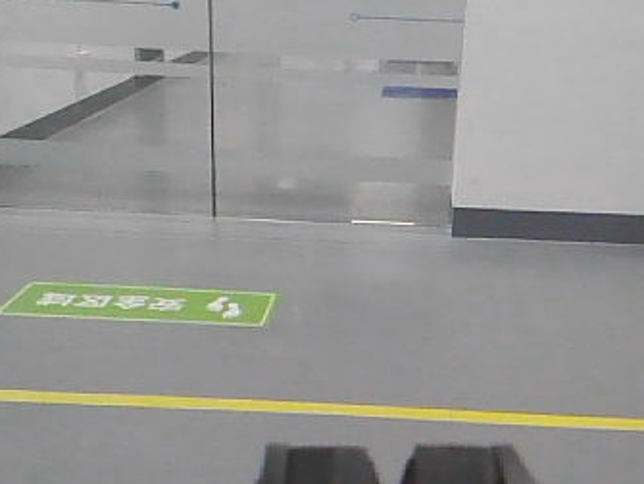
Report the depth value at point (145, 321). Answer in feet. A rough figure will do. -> 9
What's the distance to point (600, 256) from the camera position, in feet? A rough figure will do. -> 11
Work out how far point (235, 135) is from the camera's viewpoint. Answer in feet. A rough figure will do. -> 12
